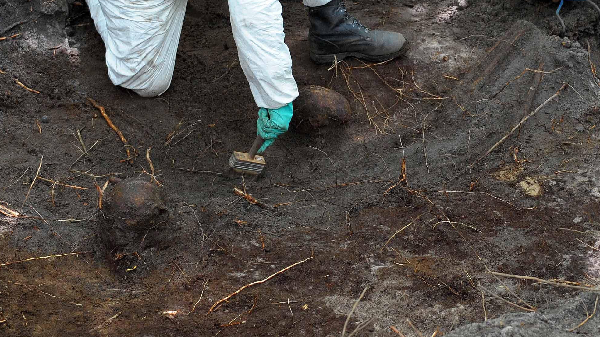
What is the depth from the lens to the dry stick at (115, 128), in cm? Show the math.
Opposite edges: (92, 98), (132, 159)
True size across the view ≈ 35.6 cm
Size in the image = √((132 − 92)² + (159 − 98)²) = 73 px
Focal length ≈ 730 px
Depth = focal length × true size / size in the image = 730 × 35.6 / 73 = 356.0 cm
